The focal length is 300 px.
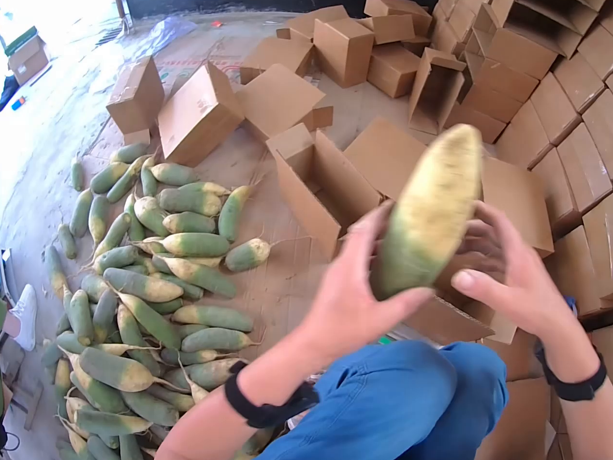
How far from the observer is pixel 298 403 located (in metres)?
0.275

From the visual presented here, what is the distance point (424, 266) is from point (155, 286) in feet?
2.184

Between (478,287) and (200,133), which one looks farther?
(200,133)

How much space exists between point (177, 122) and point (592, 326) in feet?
4.804

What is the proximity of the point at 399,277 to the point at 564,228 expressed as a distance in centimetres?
80.6

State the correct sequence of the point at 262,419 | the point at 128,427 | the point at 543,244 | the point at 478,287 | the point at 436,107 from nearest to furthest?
1. the point at 478,287
2. the point at 262,419
3. the point at 128,427
4. the point at 543,244
5. the point at 436,107

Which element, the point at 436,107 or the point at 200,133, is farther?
the point at 436,107

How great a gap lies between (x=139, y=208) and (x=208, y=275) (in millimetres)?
318

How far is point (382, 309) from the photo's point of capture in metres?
0.235

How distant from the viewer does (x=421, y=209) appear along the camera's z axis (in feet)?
0.711

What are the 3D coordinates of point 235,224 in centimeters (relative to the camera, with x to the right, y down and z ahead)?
(-20.3, -1.5, 83.7)

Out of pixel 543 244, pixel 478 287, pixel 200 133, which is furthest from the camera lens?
pixel 200 133

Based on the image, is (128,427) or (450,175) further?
(128,427)

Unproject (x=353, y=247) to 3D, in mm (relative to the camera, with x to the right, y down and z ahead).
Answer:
(39, 15, 243)

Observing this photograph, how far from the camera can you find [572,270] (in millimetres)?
612

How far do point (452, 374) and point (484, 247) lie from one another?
0.153m

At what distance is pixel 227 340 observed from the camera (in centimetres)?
66.5

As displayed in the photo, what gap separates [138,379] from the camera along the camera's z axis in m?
0.533

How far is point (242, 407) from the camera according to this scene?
0.770ft

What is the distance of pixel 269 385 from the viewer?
238 mm

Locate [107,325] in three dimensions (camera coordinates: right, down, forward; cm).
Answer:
(-52.0, 23.7, 61.0)

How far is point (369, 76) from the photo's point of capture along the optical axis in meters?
1.172

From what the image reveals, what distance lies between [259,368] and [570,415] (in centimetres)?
34.1
